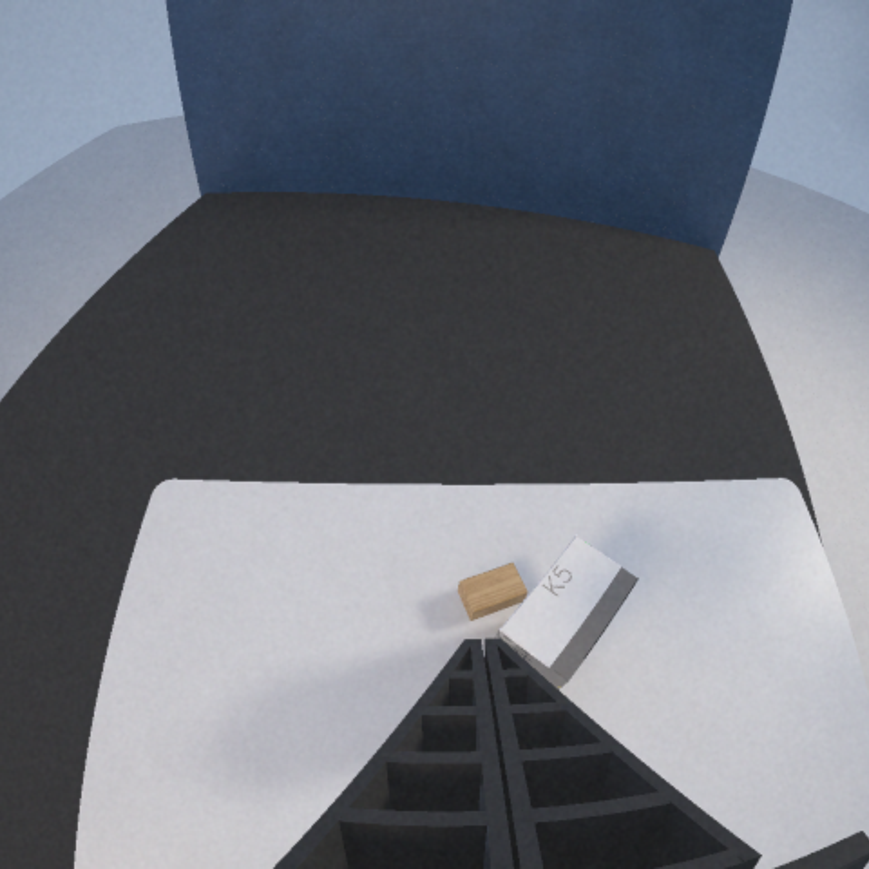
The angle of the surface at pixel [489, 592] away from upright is 89 degrees.
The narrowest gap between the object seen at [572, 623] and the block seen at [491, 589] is 0.010 metres.
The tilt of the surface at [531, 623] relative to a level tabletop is 0 degrees.
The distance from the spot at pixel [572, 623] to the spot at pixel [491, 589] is 0.112 metres.
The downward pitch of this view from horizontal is 50 degrees.
